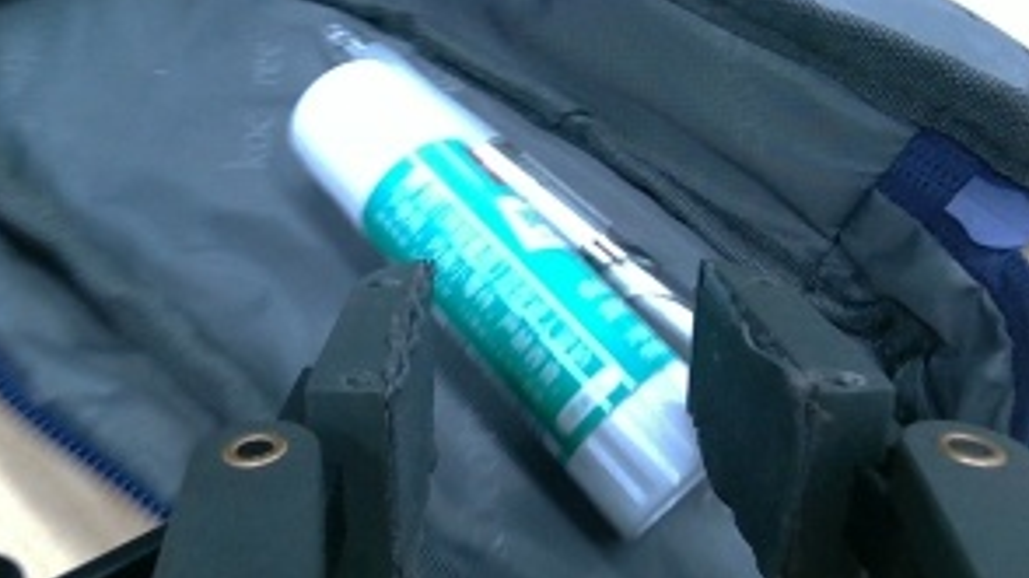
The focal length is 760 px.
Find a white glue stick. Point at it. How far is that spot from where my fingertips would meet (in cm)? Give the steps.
Where the fingertips would meet: pixel (562, 320), depth ~ 11.2 cm
White glue stick: pixel (386, 141), depth ~ 13.4 cm
Ahead = object depth - fingertip depth = 13.4 - 11.2 = 2.2 cm
Right of the fingertips ~ -2.9 cm
Down from the fingertips ~ -3.0 cm
Distance = sqrt(ahead**2 + right**2 + down**2) = sqrt(2.2**2 + (-2.9)**2 + (-3.0)**2) = 4.7 cm
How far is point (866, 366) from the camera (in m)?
0.072
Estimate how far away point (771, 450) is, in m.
0.075
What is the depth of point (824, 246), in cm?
14.7
